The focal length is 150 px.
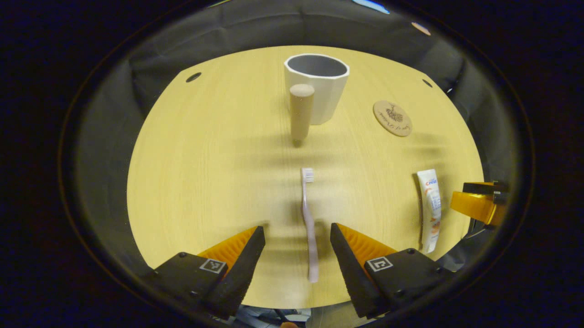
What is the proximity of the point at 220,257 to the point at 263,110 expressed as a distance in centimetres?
22.8

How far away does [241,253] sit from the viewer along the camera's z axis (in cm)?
8.9

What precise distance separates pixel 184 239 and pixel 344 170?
0.838 feet

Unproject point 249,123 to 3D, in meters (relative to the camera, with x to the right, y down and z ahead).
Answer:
(-0.067, -0.077, 0.209)

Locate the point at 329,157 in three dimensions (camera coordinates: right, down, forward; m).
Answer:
(0.048, -0.014, 0.184)

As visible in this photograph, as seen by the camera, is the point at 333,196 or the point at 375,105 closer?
the point at 333,196

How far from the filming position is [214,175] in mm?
181

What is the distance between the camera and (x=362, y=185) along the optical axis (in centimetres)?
16.9

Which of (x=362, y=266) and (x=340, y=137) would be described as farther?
(x=340, y=137)

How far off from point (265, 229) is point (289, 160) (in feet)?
0.332

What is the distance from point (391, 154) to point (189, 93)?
1.528ft

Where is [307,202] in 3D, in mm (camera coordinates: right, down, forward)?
(18, 46, 163)

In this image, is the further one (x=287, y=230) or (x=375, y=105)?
(x=375, y=105)

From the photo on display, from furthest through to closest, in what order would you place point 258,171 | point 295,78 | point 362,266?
point 258,171 → point 295,78 → point 362,266

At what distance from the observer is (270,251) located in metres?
0.143

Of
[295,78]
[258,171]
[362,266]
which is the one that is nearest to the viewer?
[362,266]

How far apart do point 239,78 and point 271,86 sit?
101 millimetres

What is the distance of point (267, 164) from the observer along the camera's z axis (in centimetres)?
18.4

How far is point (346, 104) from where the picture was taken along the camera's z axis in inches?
8.80

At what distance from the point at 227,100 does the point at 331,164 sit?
229 millimetres

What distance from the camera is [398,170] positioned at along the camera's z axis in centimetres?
17.3

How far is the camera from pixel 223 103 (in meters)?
0.230

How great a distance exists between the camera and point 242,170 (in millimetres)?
183
